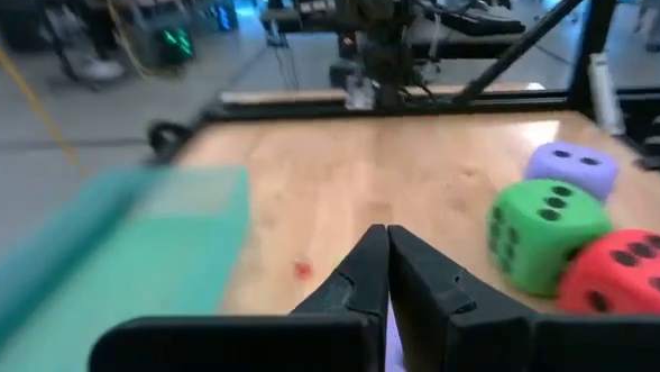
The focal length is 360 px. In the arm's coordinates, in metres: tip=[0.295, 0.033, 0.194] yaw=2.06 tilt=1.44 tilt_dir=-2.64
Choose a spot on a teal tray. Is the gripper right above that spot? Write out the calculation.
Teal tray: at (128, 259)
Spot straight below the gripper: below the picture
Error right in the picture ≈ -0.268 m
Error up in the picture ≈ 0.214 m
Picture right, in the arm's axes = (cos(yaw), sin(yaw)) = (cos(2.06), sin(2.06)) = (-0.470, 0.883)
Picture up, in the arm's axes = (-sin(yaw), cos(yaw)) = (-0.883, -0.470)
Move = error right × picture right + error up × picture up = -0.268 × (-0.470, 0.883) + 0.214 × (-0.883, -0.470) = (-0.063, -0.337) m
Goal = tip + move = (0.295, 0.033) + (-0.063, -0.337) = (0.232, -0.304) m
Distance to move = √((-0.063)² + (-0.337)²) = 0.343 m
Lined up (within 0.02 m)? 0.343 ≥ 0.02, so no
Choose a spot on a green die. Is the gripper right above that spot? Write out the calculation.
Green die: at (547, 218)
Spot straight below the gripper: below the picture
Error right in the picture ≈ 0.141 m
Error up in the picture ≈ 0.161 m
Picture right, in the arm's axes = (cos(yaw), sin(yaw)) = (cos(2.06), sin(2.06)) = (-0.470, 0.883)
Picture up, in the arm's axes = (-sin(yaw), cos(yaw)) = (-0.883, -0.470)
Move = error right × picture right + error up × picture up = 0.141 × (-0.470, 0.883) + 0.161 × (-0.883, -0.470) = (-0.208, 0.049) m
Goal = tip + move = (0.295, 0.033) + (-0.208, 0.049) = (0.087, 0.082) m
Distance to move = √((-0.208)² + 0.049²) = 0.214 m
Lined up (within 0.02 m)? 0.214 ≥ 0.02, so no
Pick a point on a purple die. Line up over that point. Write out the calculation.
Purple die: at (565, 162)
Spot straight below the gripper: below the picture
Error right in the picture ≈ 0.199 m
Error up in the picture ≈ 0.248 m
Picture right, in the arm's axes = (cos(yaw), sin(yaw)) = (cos(2.06), sin(2.06)) = (-0.470, 0.883)
Picture up, in the arm's axes = (-sin(yaw), cos(yaw)) = (-0.883, -0.470)
Move = error right × picture right + error up × picture up = 0.199 × (-0.470, 0.883) + 0.248 × (-0.883, -0.470) = (-0.313, 0.059) m
Goal = tip + move = (0.295, 0.033) + (-0.313, 0.059) = (-0.018, 0.092) m
Distance to move = √((-0.313)² + 0.059²) = 0.319 m
Lined up already (within 0.02 m)? 0.319 ≥ 0.02, so no
